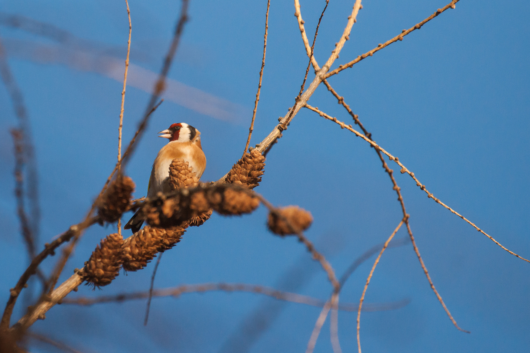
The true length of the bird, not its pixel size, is 11.5 cm.
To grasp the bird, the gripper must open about 4.6 cm.
